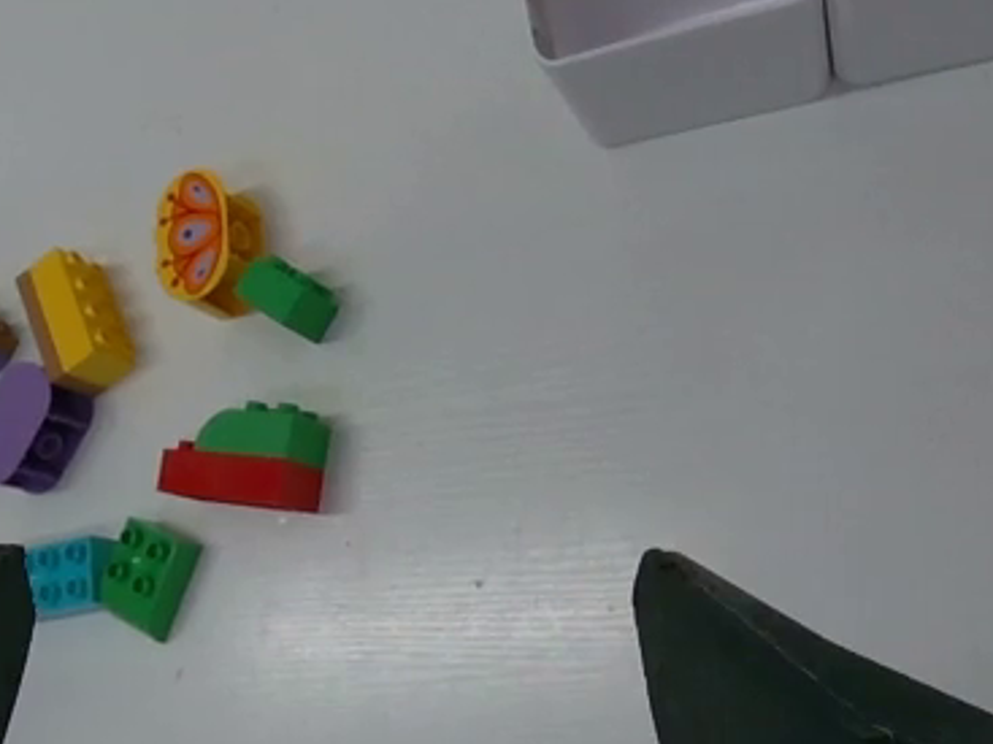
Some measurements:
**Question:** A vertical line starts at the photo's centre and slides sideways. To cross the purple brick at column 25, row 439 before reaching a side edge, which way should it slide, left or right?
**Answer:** left

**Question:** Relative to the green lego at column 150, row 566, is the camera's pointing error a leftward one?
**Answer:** no

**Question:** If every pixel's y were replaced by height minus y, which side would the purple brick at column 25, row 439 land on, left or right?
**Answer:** left

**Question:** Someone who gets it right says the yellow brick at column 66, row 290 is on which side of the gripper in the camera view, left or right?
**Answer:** left

